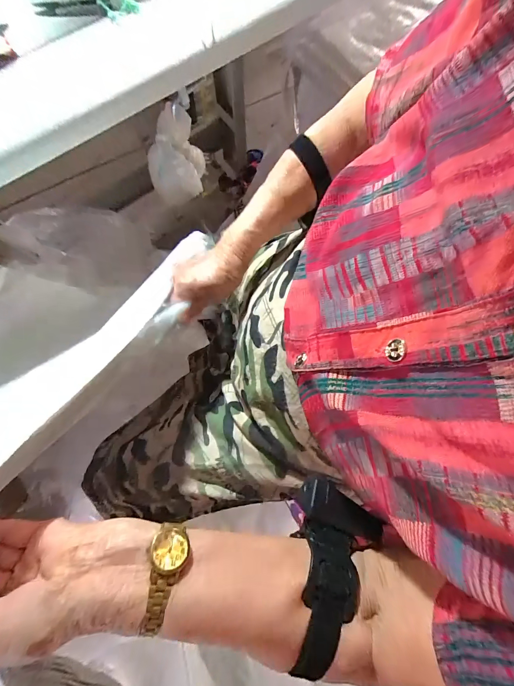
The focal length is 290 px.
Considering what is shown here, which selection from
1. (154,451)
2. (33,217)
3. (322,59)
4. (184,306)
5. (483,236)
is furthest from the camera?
(33,217)

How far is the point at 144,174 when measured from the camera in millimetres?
827

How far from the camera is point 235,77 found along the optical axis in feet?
2.234

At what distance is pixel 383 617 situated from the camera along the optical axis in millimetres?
193

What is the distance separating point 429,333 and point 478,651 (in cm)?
15.7

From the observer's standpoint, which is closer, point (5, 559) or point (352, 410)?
point (352, 410)

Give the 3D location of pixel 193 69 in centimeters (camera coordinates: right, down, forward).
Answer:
(-7.8, -33.5, 35.5)

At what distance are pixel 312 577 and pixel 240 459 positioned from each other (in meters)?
0.174

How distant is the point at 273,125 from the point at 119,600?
4.240 ft

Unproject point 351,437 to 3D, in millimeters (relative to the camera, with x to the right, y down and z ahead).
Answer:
(66, 66, 204)

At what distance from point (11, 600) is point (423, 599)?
25.6 cm

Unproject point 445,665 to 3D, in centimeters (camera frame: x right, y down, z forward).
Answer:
(9.9, 16.9, 15.2)

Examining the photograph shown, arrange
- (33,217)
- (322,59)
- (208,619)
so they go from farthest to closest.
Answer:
(33,217) → (322,59) → (208,619)

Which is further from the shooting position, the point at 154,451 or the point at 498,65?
the point at 154,451

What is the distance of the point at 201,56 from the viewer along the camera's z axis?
35.1 centimetres

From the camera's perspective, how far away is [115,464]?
1.353 ft

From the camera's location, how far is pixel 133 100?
35.1cm

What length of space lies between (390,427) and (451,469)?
1.38 inches

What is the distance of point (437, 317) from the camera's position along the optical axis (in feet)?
0.530

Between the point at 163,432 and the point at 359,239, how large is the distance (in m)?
0.374

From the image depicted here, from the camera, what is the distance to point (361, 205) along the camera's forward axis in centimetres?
21.1

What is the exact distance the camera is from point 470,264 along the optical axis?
0.460 feet

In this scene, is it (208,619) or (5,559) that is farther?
(5,559)
